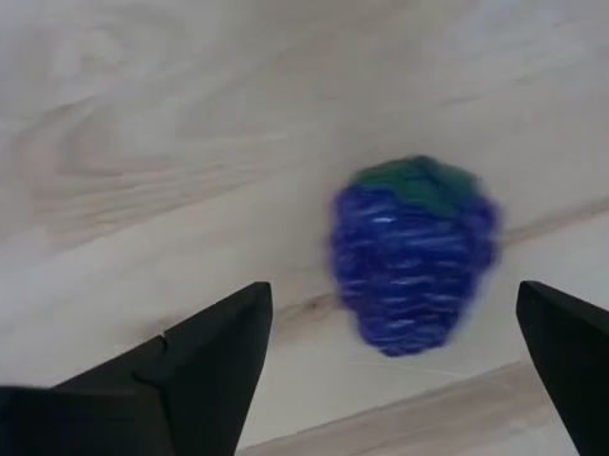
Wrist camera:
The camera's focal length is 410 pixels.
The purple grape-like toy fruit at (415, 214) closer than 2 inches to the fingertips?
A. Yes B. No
A
